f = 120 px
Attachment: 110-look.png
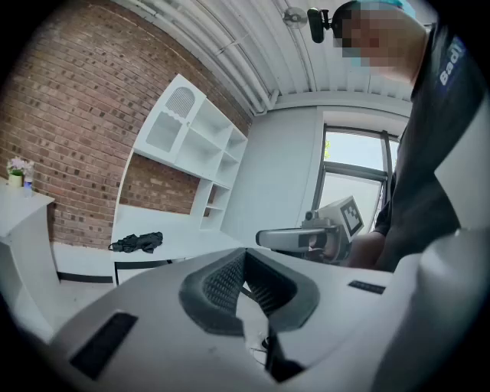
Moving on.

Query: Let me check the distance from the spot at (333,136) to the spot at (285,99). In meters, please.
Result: 0.96
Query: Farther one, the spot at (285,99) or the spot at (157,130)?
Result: spot at (285,99)
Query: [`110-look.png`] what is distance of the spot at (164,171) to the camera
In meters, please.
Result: 0.97
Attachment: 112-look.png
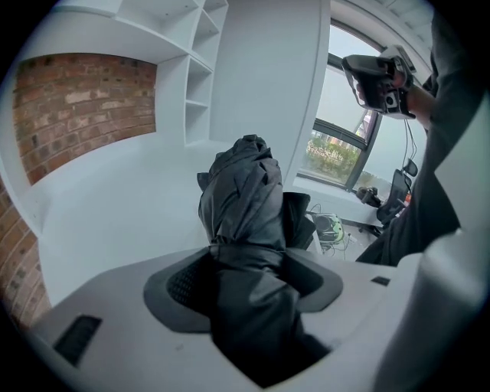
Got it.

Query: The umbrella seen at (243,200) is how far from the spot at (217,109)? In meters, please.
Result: 1.17
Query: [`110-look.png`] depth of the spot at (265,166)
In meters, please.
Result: 1.55
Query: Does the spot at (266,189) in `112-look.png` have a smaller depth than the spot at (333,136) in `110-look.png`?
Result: yes
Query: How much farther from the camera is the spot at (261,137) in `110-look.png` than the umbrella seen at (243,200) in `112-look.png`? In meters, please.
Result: 1.63
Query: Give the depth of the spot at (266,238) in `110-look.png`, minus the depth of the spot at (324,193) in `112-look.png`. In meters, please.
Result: -1.03
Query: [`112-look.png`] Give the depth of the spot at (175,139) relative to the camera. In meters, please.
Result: 0.57
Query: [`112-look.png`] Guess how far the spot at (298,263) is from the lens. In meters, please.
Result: 0.07
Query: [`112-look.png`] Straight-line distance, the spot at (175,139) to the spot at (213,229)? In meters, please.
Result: 0.70
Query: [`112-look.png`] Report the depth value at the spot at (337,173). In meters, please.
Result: 1.41
